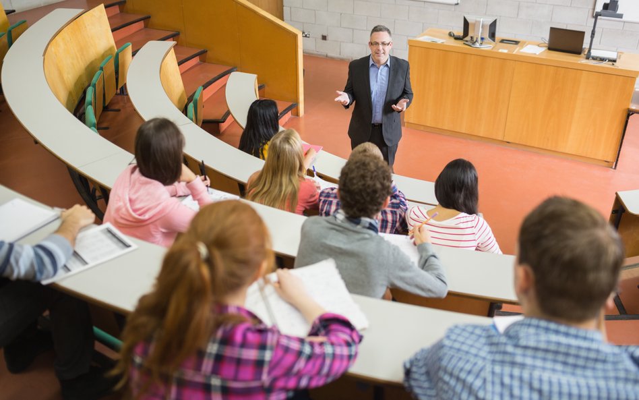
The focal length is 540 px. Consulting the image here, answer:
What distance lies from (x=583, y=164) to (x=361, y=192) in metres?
4.64

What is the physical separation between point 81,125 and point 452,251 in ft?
8.09

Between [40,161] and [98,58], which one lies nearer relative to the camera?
[40,161]

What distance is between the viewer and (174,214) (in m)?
2.31

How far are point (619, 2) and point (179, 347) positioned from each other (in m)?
7.36

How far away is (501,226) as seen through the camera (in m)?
4.55

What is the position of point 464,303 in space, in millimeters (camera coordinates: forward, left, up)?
(2395, -643, -459)

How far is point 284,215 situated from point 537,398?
162 cm

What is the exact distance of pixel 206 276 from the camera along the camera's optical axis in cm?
113

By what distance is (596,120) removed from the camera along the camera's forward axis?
5.48 m

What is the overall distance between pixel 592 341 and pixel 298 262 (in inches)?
41.2

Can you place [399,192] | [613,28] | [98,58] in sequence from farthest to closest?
[613,28] > [98,58] > [399,192]

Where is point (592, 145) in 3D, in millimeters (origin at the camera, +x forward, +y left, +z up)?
(5559, -2815, 564)

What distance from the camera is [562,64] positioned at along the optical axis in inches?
215

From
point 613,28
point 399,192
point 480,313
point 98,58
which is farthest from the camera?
point 613,28

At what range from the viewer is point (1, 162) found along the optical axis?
4.59 m

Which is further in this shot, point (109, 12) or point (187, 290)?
point (109, 12)

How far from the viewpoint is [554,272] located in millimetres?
1076

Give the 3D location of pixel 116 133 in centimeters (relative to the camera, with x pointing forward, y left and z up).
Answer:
(521, 197, 65)

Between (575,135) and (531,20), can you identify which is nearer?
(575,135)

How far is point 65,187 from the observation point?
431 centimetres

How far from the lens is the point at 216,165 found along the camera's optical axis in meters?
3.50

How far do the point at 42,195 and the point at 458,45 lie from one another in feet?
14.5
